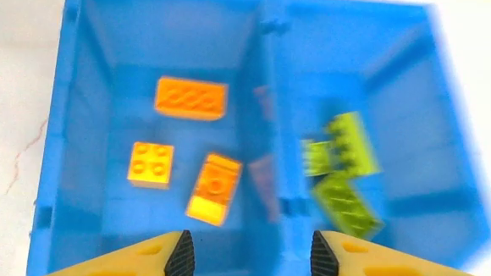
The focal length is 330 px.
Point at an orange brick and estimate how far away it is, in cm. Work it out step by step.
Position in the image: (181, 98)
Opposite edges: (156, 95), (225, 103)
Size in pixels = sqrt((225 - 156)^2 + (103 - 95)^2) = 69 px
Physical size ≈ 6.6 cm
Distance from the camera = focal length * physical size / size in pixels = 330 * 6.6 / 69 = 31.6 cm
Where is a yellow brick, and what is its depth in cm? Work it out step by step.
Position in the image: (151, 162)
Opposite edges: (148, 187), (152, 143)
Size in pixels = sqrt((152 - 148)^2 + (187 - 143)^2) = 44 px
Physical size ≈ 3.9 cm
Distance from the camera = focal length * physical size / size in pixels = 330 * 3.9 / 44 = 29.2 cm
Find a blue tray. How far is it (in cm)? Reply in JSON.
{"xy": [301, 58], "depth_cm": 34.9}
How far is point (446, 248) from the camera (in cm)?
26.8
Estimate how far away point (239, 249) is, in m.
0.301
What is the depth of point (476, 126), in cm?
40.8
